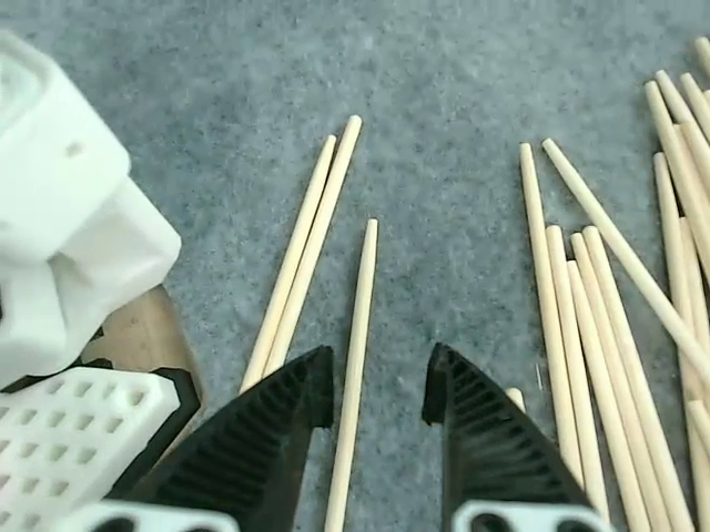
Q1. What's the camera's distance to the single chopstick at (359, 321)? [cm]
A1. 17.3 cm

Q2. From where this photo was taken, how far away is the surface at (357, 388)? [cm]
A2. 16.5 cm

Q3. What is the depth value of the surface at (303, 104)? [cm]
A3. 21.0 cm

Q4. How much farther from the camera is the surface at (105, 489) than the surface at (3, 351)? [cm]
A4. 2.6 cm

